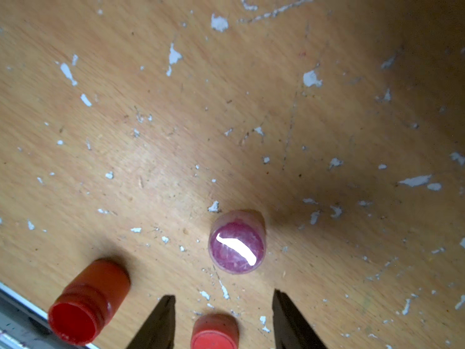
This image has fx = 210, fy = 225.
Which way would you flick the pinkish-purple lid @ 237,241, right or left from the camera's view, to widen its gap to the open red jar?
Right.
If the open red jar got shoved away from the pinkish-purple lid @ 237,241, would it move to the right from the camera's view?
No.
